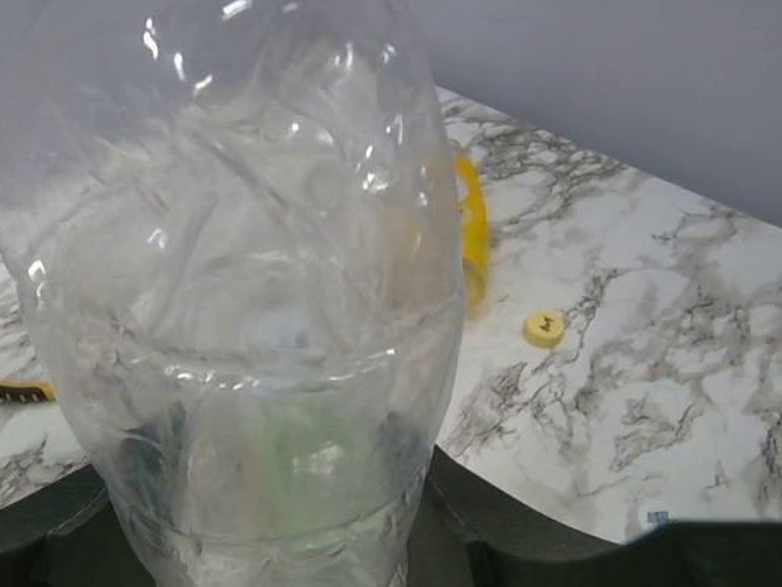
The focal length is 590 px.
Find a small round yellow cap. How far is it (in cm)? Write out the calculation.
Pixel: (544, 328)
Edges: (524, 328), (563, 328)
Apparent size = 563 - 524 = 39 px
Real size ~ 3.1 cm
Depth = focal length * real size / apparent size = 590 * 3.1 / 39 = 46.9 cm
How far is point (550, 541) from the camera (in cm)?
7.2
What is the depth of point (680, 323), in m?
0.474
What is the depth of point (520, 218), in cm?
56.1
